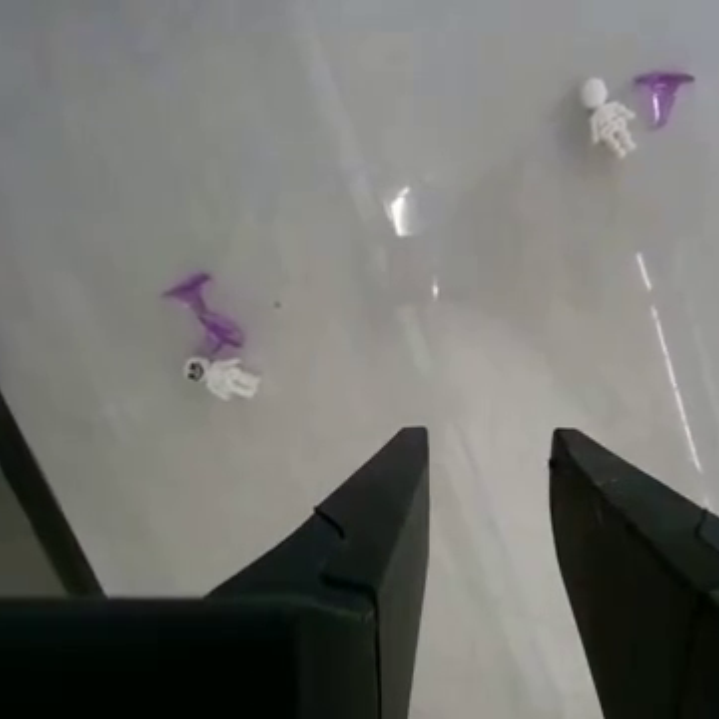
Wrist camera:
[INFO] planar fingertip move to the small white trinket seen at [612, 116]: Right 2.4 in, up 2.1 in.
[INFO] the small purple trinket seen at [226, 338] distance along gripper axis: 7.8 in.
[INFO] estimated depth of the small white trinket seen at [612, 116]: 10.8 in.
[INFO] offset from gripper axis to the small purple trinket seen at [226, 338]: Left 4.5 in, down 1.8 in.
